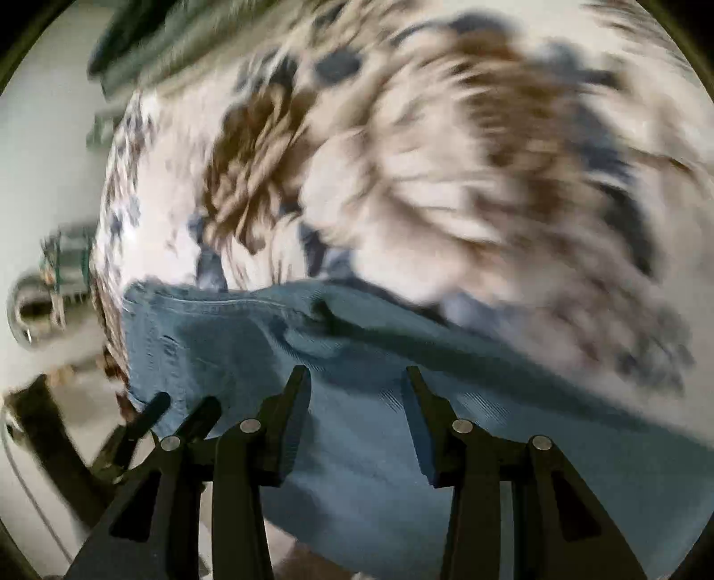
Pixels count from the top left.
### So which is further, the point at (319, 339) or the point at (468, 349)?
point at (319, 339)

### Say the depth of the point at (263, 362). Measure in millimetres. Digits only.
172

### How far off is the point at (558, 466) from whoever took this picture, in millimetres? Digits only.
50

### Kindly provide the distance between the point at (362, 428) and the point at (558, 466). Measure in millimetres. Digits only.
115

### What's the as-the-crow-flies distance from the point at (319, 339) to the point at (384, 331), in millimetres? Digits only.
38

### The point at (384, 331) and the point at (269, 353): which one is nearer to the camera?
point at (384, 331)

